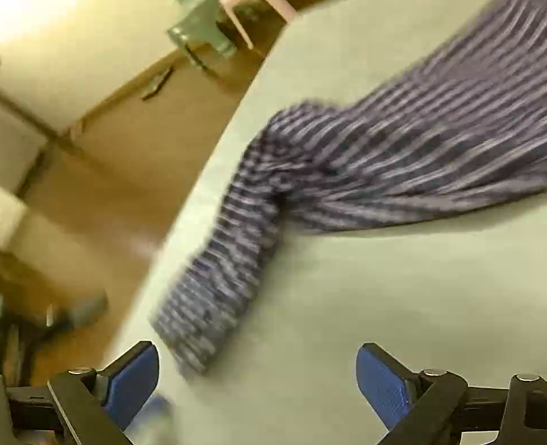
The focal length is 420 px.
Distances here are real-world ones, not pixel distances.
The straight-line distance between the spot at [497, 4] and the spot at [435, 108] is 0.116m.
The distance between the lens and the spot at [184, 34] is 2.056m.
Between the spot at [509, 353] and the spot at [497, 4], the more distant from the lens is the spot at [497, 4].
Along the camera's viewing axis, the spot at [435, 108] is 0.234m out.
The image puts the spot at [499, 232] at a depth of 0.167m.
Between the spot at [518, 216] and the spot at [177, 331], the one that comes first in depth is the spot at [518, 216].
